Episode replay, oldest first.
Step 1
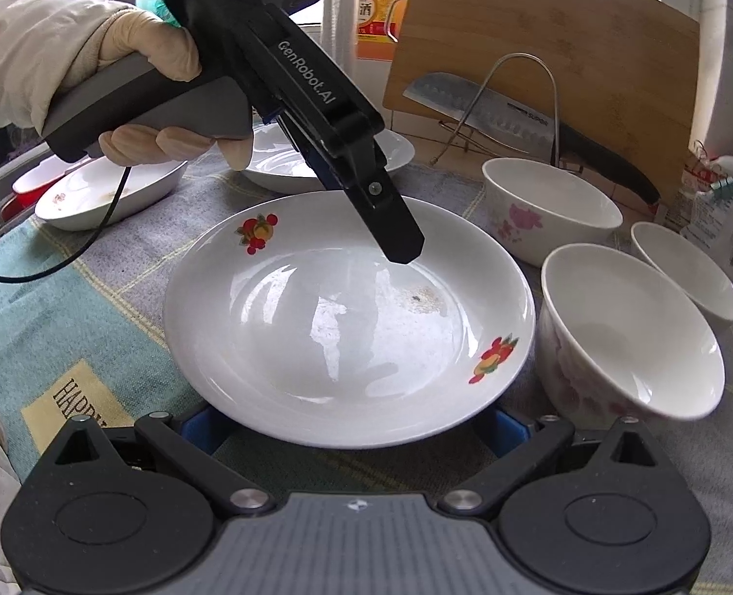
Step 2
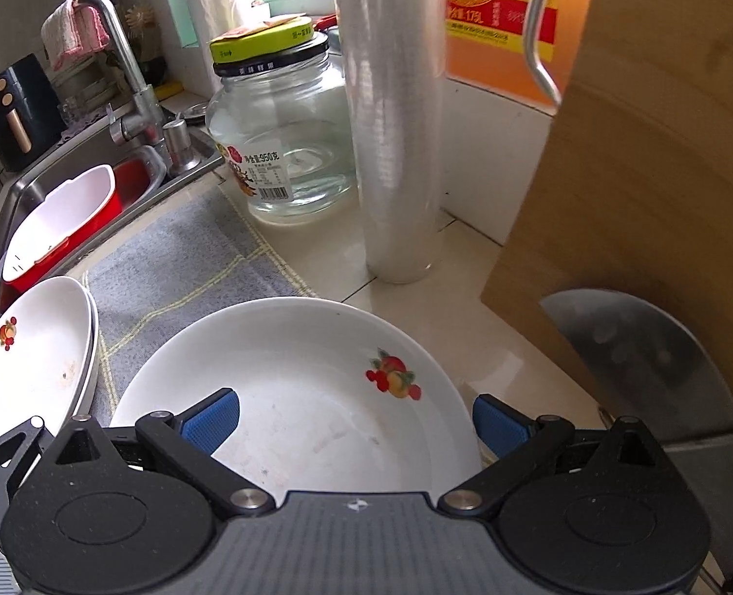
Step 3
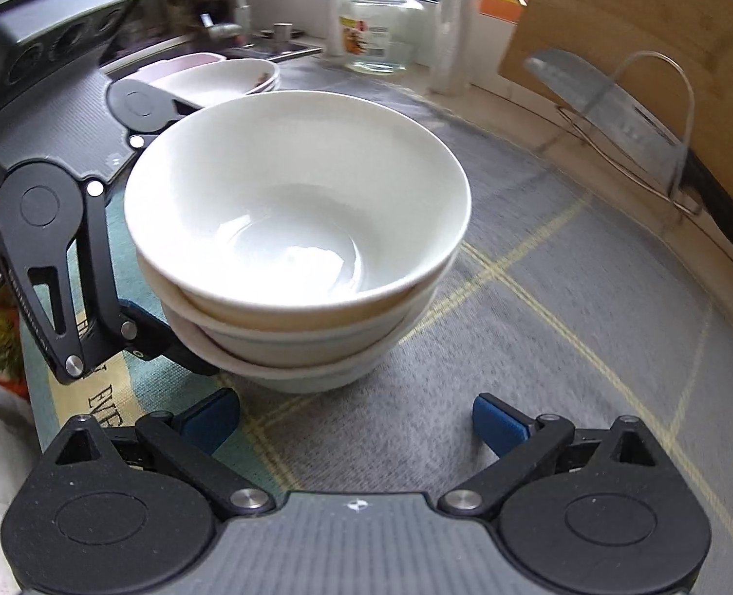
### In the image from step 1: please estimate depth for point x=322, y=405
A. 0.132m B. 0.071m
A

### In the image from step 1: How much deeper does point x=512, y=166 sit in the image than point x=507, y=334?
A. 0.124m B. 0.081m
A

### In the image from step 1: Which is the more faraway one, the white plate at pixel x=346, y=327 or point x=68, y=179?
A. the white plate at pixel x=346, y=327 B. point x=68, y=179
B

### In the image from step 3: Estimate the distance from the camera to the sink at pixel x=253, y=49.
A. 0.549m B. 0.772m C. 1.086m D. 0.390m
A

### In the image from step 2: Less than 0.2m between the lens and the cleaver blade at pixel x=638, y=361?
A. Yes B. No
A

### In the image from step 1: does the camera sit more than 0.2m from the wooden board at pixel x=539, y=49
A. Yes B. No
A

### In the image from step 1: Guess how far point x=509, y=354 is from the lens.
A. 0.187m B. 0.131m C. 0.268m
B

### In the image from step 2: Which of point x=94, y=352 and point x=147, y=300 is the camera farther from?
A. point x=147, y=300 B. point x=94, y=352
A

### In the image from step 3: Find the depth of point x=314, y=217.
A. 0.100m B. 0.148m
B

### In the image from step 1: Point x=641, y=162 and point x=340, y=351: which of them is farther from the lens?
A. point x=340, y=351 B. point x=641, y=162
B

